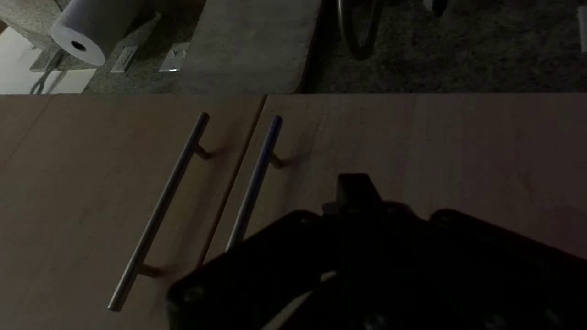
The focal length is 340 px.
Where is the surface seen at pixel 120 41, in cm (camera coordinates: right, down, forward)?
(-62.2, -44.0, 119.4)

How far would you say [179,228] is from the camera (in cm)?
33.5

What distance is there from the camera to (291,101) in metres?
0.36

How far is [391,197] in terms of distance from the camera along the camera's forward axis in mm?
274

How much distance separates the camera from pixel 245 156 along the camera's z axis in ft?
1.16

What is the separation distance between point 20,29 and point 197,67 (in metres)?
0.95

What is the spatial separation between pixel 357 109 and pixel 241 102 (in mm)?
141

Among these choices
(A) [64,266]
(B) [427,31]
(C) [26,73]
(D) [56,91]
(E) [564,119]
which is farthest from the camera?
(C) [26,73]

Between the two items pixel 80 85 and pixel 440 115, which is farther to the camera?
pixel 80 85

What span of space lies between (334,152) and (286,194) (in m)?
0.06

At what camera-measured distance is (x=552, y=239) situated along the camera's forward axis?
0.22m

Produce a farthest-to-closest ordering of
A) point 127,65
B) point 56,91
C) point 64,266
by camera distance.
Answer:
point 56,91 → point 127,65 → point 64,266

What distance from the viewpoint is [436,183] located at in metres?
0.27

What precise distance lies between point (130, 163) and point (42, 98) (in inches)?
11.76

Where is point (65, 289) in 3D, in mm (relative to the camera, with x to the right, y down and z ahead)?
(-237, 128, 347)

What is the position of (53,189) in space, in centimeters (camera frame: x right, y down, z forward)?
(-31.3, 3.1, 43.5)

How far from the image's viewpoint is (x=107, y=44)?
1006mm

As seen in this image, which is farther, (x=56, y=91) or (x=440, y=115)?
(x=56, y=91)

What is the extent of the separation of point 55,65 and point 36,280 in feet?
4.16

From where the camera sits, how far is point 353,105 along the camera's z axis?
13.14 inches

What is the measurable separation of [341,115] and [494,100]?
13.2 centimetres

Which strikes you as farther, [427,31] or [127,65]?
[127,65]

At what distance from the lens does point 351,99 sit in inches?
13.30
